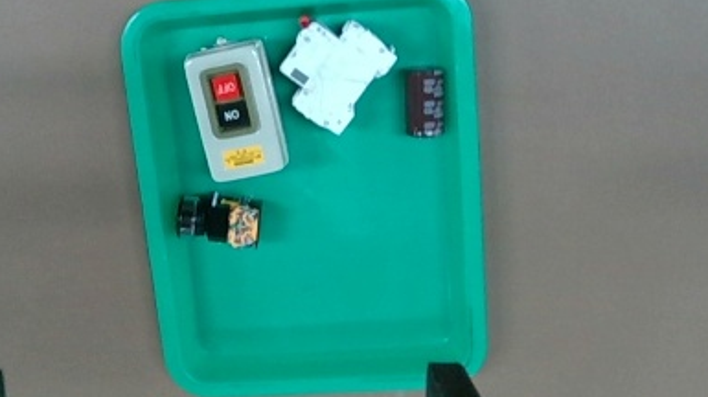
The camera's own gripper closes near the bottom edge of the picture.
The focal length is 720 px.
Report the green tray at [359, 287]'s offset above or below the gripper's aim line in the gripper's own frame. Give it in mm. Down by 123 millimeters.
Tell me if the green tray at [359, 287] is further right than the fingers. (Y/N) Y.
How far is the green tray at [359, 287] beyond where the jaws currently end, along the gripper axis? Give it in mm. 421 millimeters.
